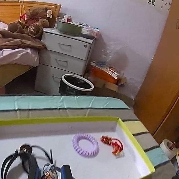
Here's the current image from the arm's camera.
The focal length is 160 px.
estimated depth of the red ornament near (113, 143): 30.0 cm
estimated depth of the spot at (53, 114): 33.2 cm
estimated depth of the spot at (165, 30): 137.6 cm
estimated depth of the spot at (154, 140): 38.3 cm
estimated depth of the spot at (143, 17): 143.5 cm
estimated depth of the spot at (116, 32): 153.3 cm
